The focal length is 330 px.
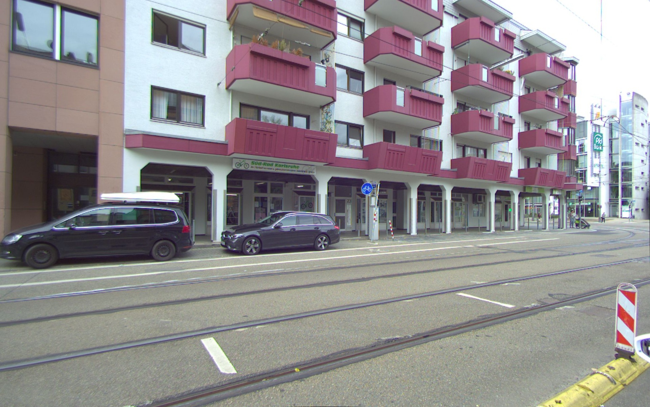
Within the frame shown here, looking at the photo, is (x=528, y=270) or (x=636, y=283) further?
(x=528, y=270)

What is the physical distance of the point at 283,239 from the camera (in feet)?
40.2

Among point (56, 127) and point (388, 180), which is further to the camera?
point (388, 180)

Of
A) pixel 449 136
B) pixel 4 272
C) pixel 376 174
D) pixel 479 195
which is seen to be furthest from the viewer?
pixel 479 195

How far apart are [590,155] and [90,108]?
86790mm

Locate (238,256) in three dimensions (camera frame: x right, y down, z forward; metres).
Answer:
(-2.82, 1.54, 10.59)

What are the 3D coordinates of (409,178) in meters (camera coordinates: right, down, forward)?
(4.84, -1.55, 19.79)

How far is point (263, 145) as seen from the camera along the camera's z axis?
1342cm

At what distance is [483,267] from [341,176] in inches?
402

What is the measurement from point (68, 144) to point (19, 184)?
7.94ft

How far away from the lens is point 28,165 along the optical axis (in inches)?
531

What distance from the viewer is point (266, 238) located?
11884mm

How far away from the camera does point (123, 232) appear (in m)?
9.62

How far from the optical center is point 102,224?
373 inches

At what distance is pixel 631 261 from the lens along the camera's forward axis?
9.65 meters

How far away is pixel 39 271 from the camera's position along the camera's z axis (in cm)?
781

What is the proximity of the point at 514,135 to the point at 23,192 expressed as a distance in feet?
99.5

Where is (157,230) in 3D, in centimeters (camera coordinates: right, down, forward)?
(-517, 71, 1018)

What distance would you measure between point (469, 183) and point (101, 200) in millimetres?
21124

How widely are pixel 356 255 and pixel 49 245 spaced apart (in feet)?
27.9

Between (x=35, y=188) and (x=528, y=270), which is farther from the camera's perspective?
(x=35, y=188)

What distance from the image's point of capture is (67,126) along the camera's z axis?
434 inches

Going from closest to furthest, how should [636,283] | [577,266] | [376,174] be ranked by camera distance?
[636,283]
[577,266]
[376,174]
